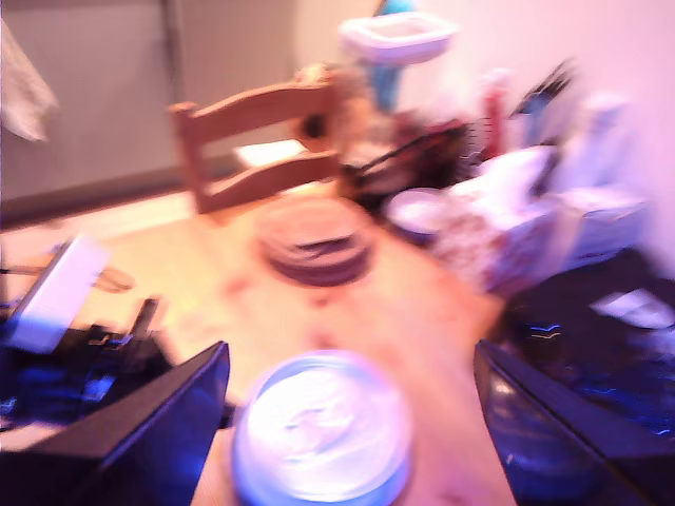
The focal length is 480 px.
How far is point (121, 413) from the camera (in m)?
0.090
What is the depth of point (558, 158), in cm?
66.3
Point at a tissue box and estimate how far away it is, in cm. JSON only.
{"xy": [490, 245], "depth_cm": 65.9}
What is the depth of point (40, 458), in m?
0.063
